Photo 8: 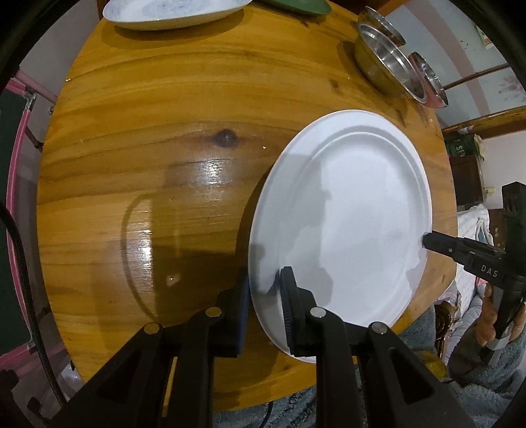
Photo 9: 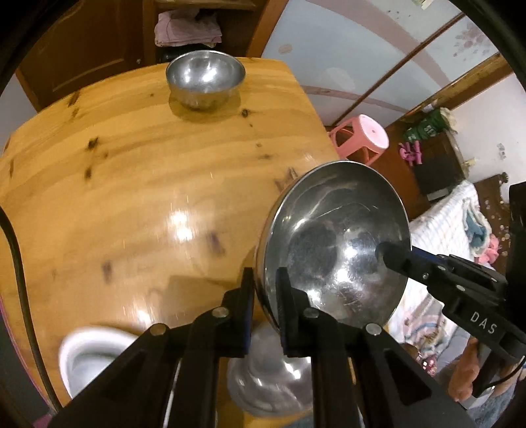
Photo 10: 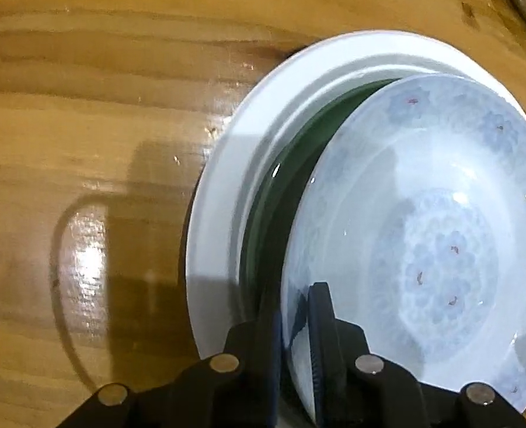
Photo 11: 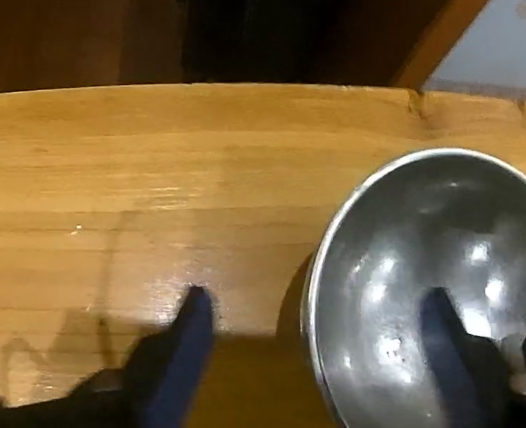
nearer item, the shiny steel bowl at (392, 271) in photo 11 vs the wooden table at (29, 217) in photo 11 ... the shiny steel bowl
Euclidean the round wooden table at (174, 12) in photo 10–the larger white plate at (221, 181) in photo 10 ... 9 centimetres
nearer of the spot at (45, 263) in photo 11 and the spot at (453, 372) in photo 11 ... the spot at (453, 372) in photo 11
